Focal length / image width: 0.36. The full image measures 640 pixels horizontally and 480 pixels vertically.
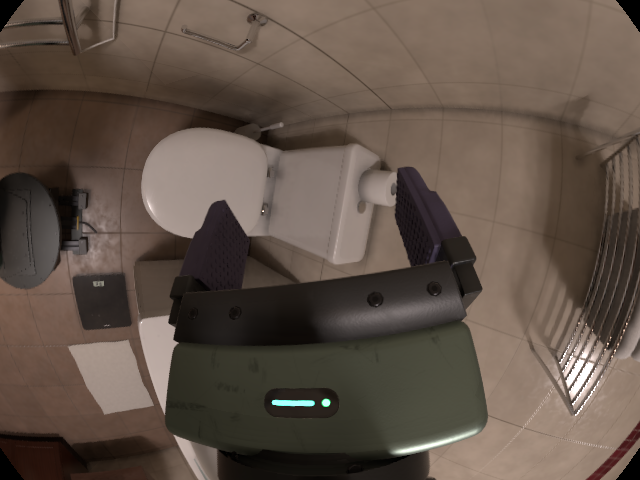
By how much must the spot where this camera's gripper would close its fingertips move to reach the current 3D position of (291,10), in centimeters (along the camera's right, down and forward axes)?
(-5.4, -44.6, 16.6)

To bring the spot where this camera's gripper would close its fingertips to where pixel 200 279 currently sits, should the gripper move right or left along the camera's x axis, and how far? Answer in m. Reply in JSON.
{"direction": "left", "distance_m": 0.048}

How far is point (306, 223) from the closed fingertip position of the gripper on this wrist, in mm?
643

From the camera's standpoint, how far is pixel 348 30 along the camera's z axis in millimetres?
348

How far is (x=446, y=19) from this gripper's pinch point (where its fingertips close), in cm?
46.4

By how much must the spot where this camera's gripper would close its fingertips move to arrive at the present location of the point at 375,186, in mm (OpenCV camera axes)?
(164, -136, 509)

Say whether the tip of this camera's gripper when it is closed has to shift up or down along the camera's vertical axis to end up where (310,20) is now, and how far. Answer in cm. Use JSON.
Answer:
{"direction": "up", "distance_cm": 44.4}

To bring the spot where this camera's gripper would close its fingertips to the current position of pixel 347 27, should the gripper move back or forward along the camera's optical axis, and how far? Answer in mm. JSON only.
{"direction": "forward", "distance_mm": 208}

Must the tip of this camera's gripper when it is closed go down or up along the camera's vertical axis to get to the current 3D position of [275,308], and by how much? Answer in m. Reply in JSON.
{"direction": "down", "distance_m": 0.039}

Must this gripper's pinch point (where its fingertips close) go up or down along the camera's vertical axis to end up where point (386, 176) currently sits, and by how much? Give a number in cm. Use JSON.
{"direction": "up", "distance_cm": 16.3}

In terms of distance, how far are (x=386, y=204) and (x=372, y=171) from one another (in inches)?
4.36

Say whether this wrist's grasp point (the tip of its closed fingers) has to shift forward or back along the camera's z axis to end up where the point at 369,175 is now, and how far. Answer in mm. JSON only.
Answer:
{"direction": "forward", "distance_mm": 529}

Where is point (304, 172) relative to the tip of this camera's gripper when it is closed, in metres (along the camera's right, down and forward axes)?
(-0.051, -0.217, 0.647)

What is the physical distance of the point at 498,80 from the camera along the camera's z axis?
34.0 cm

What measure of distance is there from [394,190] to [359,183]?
0.368ft

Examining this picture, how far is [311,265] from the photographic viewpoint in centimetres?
101.0

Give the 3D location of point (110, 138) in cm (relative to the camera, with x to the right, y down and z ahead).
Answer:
(-93.7, -45.4, 64.9)

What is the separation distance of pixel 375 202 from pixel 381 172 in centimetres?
9.3

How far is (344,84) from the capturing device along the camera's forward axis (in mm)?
613

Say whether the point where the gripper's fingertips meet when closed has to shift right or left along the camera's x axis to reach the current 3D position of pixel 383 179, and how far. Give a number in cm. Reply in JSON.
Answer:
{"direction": "right", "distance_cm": 18.5}
